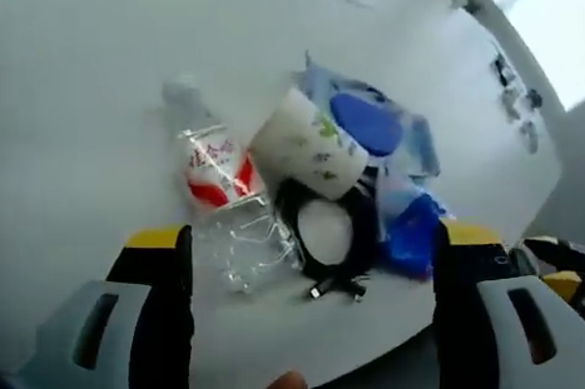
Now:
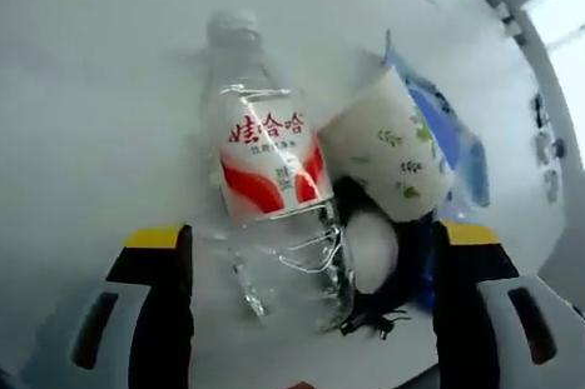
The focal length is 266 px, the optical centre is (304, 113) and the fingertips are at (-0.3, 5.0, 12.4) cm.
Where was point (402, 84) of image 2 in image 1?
[307, 96]
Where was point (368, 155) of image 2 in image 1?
[288, 155]
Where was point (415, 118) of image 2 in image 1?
[315, 122]
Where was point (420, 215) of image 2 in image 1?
[345, 191]
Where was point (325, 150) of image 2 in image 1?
[255, 158]
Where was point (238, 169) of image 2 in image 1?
[198, 183]
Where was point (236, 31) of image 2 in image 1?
[183, 92]
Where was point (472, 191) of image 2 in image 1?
[421, 163]
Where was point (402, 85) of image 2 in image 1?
[307, 97]
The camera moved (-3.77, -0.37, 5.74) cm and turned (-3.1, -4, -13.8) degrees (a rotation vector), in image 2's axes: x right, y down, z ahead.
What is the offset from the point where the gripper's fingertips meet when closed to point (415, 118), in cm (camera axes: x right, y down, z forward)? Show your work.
In image 1: (315, 122)
Lens distortion: small
With the camera's turn undone = (315, 122) rotated by (3.1, 4, 13.8) degrees = (333, 112)
Disparity in x = 333 - 415 = -82 px
Pixels from centre = 333 - 304 = 29 px
Depth = (focal length * move right - pixels from centre * move ahead) / disparity = (266 * (-3.77) - 29 * 5.74) / (-82) = (-1002.82 - 166.46) / (-82) = -1169.28 / (-82) = 14.3 cm
Right of the camera ≈ 6.3 cm
Down from the camera ≈ 0.2 cm
From the fingertips = (right, down, depth) - fingertips = (6.3, 0.2, 14.3) - (-0.3, 5.0, 12.4) = (6.6, -4.8, 1.9) cm
If I closed now, would that point be between the fingertips? no
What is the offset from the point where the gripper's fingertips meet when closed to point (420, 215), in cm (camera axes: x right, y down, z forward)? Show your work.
In image 1: (345, 191)
Lens distortion: too large to triangulate
Depth by eye ≈ 14.0 cm
Right of the camera ≈ 6.9 cm
Down from the camera ≈ 6.1 cm
From the fingertips = (right, down, depth) - fingertips = (6.9, 6.1, 14.0) - (-0.3, 5.0, 12.4) = (7.2, 1.1, 1.6) cm
If I closed now, would that point be between the fingertips? no
